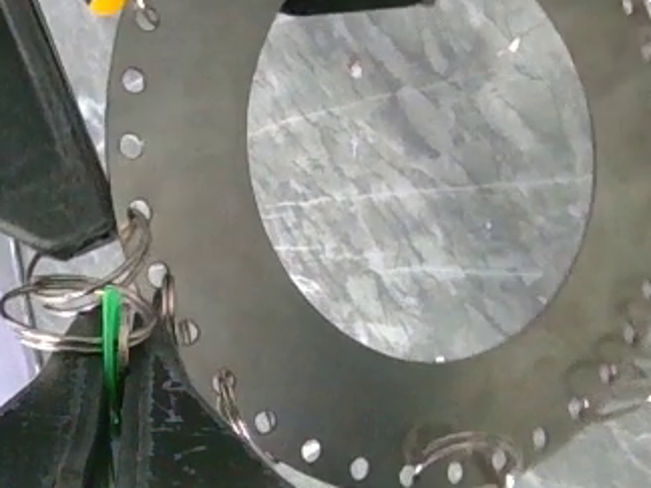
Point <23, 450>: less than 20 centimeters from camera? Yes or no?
Yes.
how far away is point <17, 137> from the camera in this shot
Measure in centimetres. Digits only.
14.2
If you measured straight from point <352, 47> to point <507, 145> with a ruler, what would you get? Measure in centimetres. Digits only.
7.3
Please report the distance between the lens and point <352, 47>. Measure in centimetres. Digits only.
32.1
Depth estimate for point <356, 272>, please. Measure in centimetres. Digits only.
35.2
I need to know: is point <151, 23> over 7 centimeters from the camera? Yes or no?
Yes.
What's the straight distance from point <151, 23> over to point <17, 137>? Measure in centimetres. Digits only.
3.0
